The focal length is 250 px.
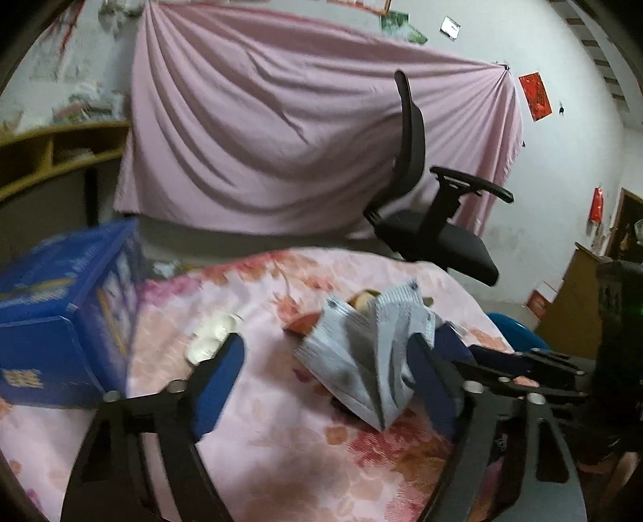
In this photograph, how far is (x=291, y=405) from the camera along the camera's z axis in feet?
0.489

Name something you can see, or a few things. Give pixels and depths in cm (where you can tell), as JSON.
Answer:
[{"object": "grey pleated face mask", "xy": [370, 353], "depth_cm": 14.2}, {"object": "blue box", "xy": [60, 317]}]

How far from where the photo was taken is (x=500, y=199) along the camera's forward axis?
119.7 cm

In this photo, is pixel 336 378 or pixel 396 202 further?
pixel 396 202

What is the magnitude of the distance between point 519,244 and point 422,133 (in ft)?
4.048

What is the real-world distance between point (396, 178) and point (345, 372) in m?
0.646

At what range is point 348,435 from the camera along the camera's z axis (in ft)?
0.444

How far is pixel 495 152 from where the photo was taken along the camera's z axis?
94.6 centimetres

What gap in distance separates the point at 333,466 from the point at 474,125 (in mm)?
1437

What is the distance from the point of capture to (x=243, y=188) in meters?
0.934

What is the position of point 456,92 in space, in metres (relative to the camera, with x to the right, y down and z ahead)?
(0.666, -0.888, 0.848)

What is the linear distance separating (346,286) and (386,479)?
22.2 centimetres

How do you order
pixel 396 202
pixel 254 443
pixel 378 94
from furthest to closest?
pixel 396 202, pixel 378 94, pixel 254 443

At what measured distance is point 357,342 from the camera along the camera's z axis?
142 millimetres

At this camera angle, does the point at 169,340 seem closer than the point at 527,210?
Yes

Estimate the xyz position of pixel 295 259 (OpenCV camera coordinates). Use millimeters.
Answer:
(-34, -15, 318)

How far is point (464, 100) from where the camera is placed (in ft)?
2.841

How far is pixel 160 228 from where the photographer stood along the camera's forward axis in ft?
3.320
